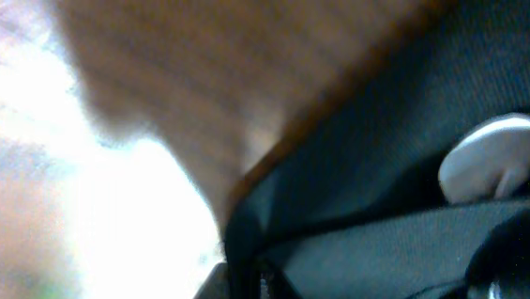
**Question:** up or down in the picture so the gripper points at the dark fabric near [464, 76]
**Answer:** up

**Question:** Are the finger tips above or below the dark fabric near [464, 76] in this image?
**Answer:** below

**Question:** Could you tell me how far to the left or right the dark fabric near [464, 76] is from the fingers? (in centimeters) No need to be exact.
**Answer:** 5 to the right

